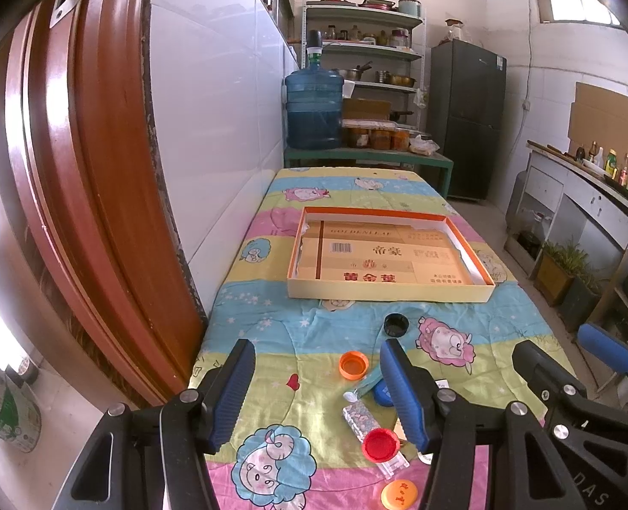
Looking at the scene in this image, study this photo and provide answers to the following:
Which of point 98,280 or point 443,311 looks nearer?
point 98,280

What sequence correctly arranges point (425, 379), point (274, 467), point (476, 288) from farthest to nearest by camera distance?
point (476, 288), point (274, 467), point (425, 379)

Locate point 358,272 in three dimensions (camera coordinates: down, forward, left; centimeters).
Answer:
(2.5, 38.6, -6.6)

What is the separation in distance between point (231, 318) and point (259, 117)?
1.759ft

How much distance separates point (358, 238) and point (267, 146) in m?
0.457

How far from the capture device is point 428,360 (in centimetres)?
25.8

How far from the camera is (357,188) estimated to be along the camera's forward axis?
0.705 m

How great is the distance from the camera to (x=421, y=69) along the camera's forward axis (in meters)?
1.689

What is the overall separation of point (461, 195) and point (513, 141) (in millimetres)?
769

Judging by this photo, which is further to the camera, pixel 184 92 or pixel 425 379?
pixel 184 92

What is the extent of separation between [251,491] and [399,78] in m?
2.435

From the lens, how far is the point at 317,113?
106.7 cm

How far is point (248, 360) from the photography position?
0.107 m

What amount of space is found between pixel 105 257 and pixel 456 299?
0.411 m

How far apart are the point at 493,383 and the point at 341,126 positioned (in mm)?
1182

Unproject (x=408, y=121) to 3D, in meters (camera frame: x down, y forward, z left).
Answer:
(-1.234, 2.065, -0.849)

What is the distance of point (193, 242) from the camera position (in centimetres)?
29.4

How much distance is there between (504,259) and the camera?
4.396 feet

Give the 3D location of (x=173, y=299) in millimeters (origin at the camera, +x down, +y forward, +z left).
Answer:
(45, 250, 151)

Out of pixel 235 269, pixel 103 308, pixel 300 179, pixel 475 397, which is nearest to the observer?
pixel 103 308

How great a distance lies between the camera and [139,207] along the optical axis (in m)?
0.190

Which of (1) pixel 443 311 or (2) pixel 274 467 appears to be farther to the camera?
(1) pixel 443 311

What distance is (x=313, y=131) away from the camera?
43.54 inches
